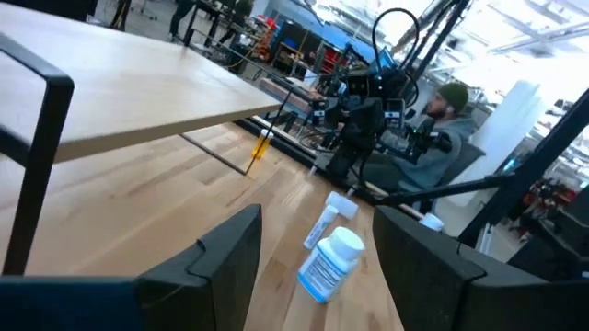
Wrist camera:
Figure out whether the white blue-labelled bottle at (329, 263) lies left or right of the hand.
Right
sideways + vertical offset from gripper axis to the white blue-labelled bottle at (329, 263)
1.0 inches to the right and 6.5 inches down
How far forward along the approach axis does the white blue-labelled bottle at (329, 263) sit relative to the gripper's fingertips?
7.4 inches
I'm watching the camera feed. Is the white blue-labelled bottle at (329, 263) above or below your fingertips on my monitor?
Below
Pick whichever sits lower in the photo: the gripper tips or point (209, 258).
Point (209, 258)
